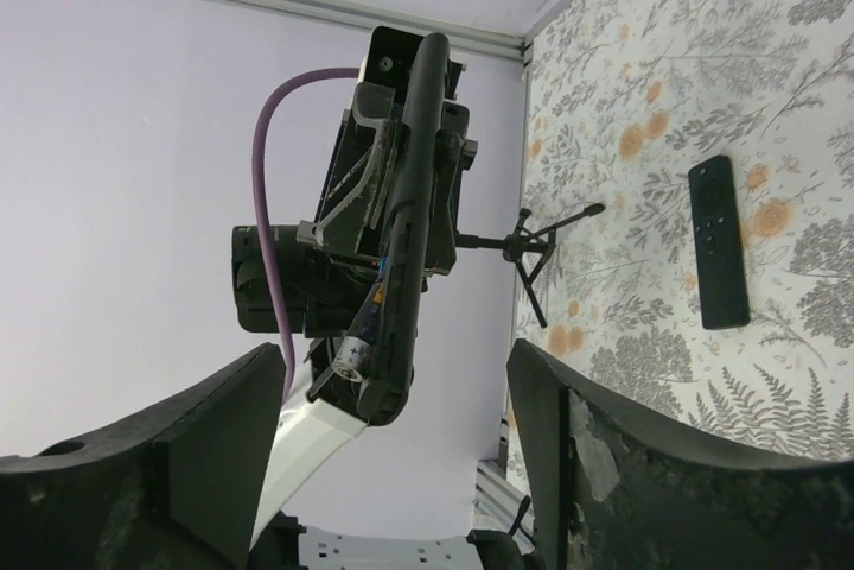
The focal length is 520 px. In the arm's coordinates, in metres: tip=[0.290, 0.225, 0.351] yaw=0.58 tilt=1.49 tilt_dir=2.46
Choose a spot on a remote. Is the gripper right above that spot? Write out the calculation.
Remote: at (709, 177)
Spot straight below the gripper: (395, 353)
Offset right in the image ≈ -0.163 m (measured parallel to the ground, though from here the point appears right of the landing spot)
Offset up in the image ≈ 0.223 m
Image right, in the arm's axes = (cos(yaw), sin(yaw)) = (cos(0.58), sin(0.58)) = (0.836, 0.548)
Image up, in the arm's axes = (-sin(yaw), cos(yaw)) = (-0.548, 0.836)
Move = offset right × image right + offset up × image up = -0.163 × (0.836, 0.548) + 0.223 × (-0.548, 0.836) = (-0.258, 0.097) m
Goal = tip + move = (0.290, 0.225) + (-0.258, 0.097) = (0.032, 0.322) m
Distance to move = √((-0.258)² + 0.097²) = 0.276 m
Lined up (within 0.02 m)? 0.276 ≥ 0.02, so no
